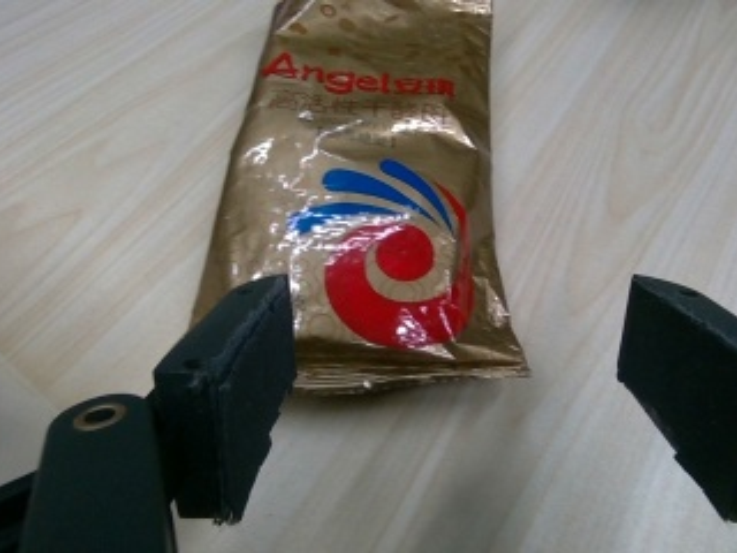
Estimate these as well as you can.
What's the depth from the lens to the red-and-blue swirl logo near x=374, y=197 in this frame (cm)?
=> It's 15.1 cm away.
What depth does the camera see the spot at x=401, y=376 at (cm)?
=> Looks like 13.2 cm.
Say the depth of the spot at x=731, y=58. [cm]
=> About 21.2 cm from the camera.
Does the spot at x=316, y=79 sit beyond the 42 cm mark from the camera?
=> No.
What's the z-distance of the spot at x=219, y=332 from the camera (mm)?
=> About 76 mm from the camera.
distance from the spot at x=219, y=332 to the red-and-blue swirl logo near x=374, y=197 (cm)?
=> 8.5 cm or so.
